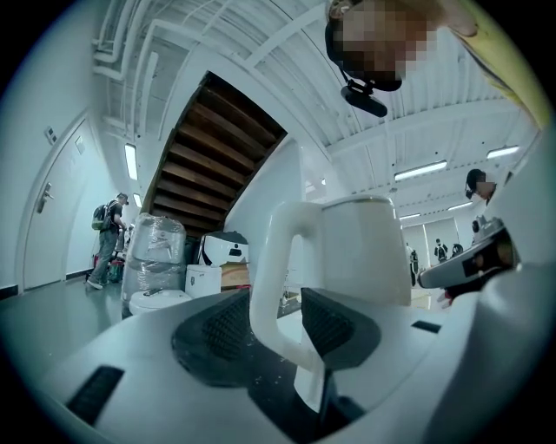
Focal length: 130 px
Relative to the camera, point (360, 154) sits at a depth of 2.0 meters.
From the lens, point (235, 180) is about 1.9 meters away.
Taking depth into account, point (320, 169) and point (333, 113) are 1.0 meters apart.
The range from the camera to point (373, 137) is 1.5 meters.
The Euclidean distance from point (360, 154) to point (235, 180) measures 2.2 meters.
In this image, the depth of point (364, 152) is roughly 1.9 meters.
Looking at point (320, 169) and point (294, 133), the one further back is point (320, 169).
